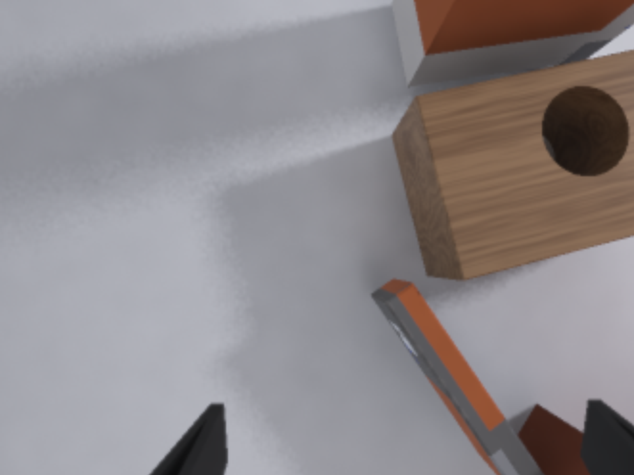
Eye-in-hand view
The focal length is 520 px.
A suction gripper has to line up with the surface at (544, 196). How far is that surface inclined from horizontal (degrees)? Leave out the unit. 0
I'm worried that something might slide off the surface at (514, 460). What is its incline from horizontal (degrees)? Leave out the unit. 0
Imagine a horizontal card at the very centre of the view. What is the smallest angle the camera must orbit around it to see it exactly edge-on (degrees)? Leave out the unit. 87
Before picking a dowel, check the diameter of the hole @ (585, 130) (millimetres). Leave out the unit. 26
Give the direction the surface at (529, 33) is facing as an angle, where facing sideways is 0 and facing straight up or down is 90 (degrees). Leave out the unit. 0
